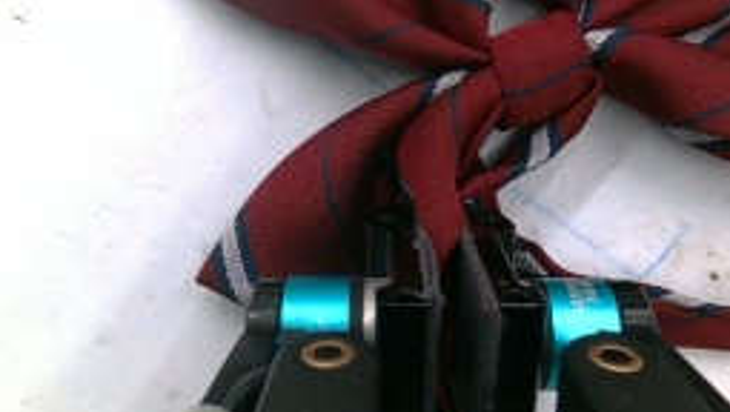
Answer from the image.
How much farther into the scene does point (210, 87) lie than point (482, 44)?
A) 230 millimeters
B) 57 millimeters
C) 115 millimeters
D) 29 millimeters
D
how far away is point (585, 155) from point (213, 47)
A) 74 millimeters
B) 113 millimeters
A
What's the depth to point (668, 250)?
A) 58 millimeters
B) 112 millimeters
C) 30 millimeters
B
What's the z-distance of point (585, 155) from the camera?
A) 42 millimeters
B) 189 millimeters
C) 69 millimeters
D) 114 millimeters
D
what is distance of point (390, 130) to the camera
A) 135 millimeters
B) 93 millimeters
B
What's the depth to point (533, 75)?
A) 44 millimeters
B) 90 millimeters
B
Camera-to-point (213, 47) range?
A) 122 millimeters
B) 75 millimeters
A
